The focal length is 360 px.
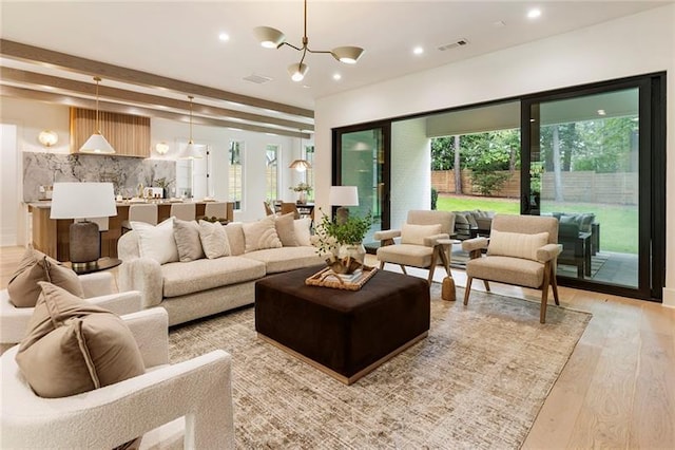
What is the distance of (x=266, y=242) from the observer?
14.1 feet

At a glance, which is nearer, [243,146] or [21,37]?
[21,37]

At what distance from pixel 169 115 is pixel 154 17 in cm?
488

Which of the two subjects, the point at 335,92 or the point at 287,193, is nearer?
the point at 335,92

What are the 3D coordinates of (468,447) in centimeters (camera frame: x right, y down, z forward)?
(61, 103, 167)

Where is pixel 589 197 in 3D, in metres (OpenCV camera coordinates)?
(2.99, -0.33, 4.27)

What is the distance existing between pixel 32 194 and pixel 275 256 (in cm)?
676

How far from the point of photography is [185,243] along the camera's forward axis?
3578 millimetres

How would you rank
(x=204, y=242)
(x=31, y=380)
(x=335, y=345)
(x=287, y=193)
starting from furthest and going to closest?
1. (x=287, y=193)
2. (x=204, y=242)
3. (x=335, y=345)
4. (x=31, y=380)

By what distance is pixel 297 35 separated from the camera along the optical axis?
448cm

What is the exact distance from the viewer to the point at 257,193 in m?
11.4

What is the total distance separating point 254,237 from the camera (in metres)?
4.25

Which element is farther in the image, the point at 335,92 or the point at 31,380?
the point at 335,92

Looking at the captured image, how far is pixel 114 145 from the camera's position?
26.5ft

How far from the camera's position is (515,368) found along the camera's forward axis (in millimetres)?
2412

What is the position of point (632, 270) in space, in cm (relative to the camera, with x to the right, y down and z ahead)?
(329, 51, 400)

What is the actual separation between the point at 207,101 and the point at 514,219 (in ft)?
21.9

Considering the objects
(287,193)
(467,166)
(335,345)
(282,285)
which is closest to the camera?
(335,345)

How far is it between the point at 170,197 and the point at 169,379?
918 centimetres

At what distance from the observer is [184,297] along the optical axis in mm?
3086

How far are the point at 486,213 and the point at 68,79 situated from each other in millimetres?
8224

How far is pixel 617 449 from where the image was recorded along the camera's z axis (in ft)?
5.44

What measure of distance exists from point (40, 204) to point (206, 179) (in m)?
4.64
